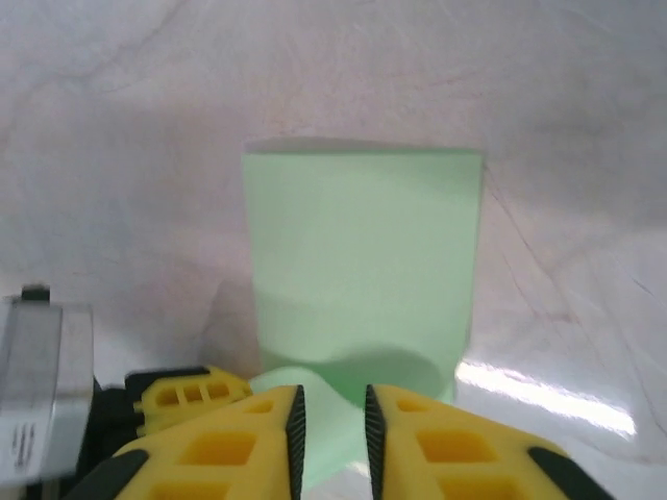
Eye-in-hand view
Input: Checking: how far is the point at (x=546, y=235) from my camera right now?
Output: approx. 135 mm
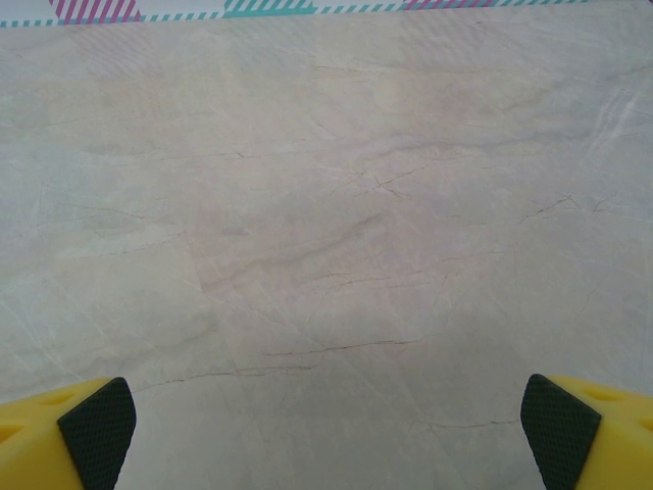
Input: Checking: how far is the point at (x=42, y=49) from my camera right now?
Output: approx. 347 mm
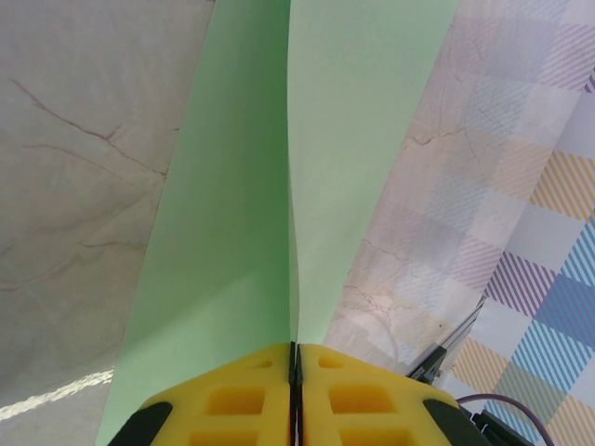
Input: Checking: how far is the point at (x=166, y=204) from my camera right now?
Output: approx. 83 mm
